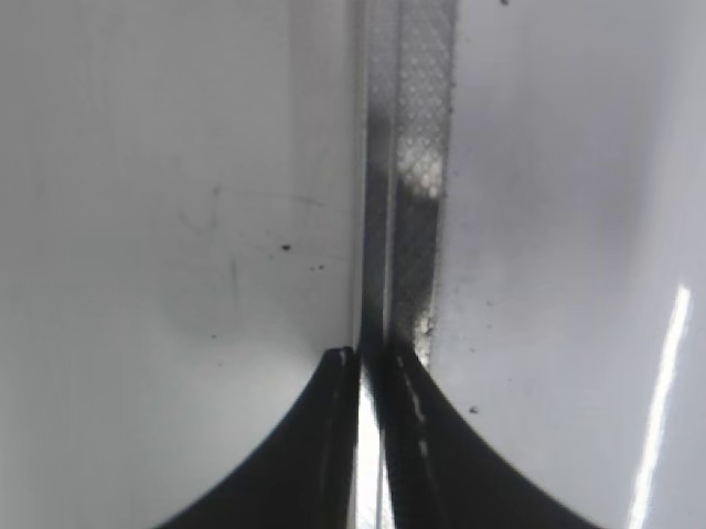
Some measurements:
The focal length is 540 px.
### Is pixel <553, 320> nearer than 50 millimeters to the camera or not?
no

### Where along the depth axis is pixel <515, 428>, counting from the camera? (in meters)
approximately 0.124 meters

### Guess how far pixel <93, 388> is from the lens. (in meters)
approximately 0.113 meters

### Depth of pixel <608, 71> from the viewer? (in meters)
approximately 0.099 meters

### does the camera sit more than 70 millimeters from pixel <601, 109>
yes

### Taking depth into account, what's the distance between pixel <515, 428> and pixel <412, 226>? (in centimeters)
approximately 5.6 centimeters

